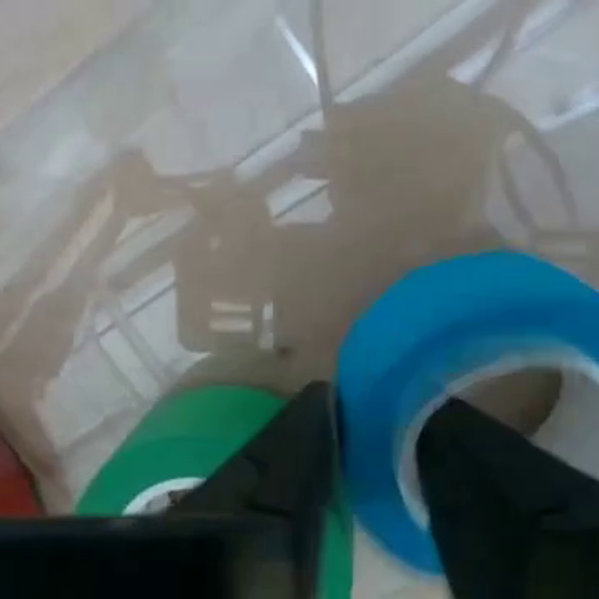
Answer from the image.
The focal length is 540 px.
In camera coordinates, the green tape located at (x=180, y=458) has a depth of 10 centimetres.
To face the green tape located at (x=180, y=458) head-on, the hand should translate 4 centimetres left and 1 centimetre down.
